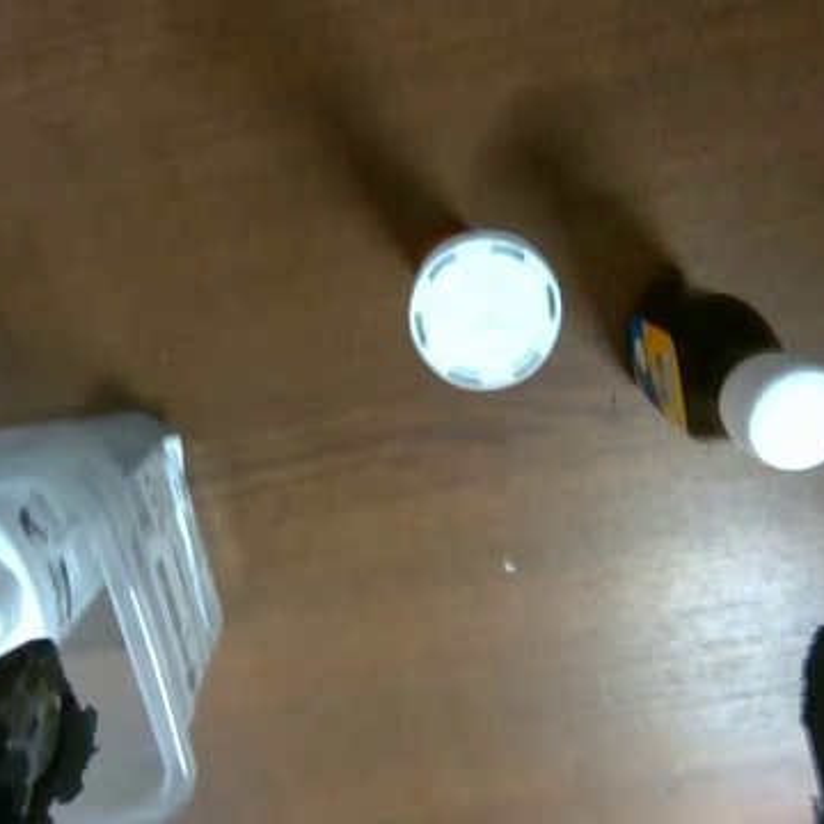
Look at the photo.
Find the depth of the printed label at (655, 358). Roughly is fine.
0.27 metres.
Tell me whether the printed label at (655, 358) is left or right of the end effector.
Right.
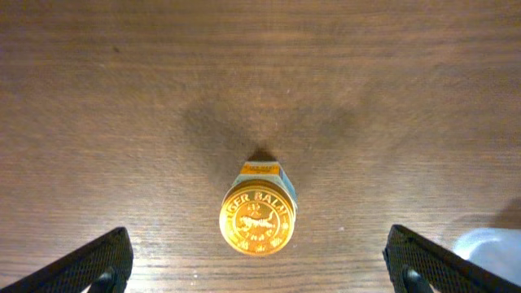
Find the depth of the Tiger Balm jar. Roughly is fine.
0.14 metres.
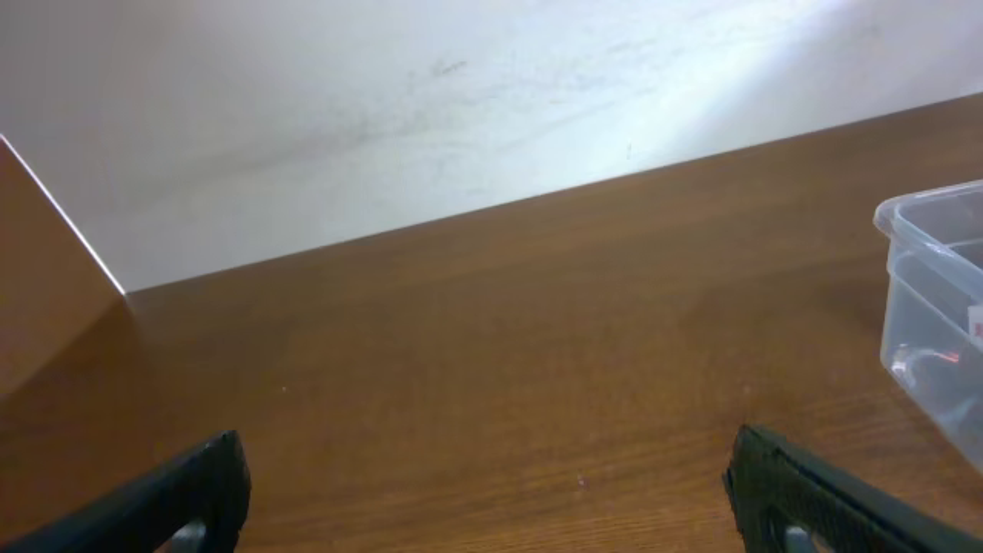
Find the depth of the container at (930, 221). Roughly is fine.
0.25 metres.
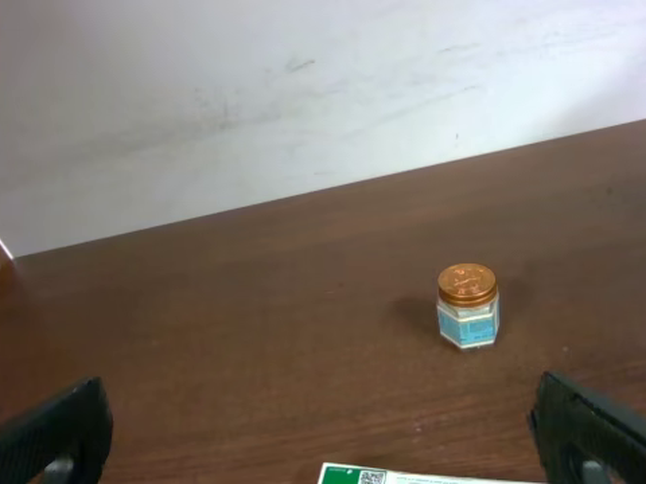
Find the depth of the small jar. Roughly is fine.
0.30 metres.
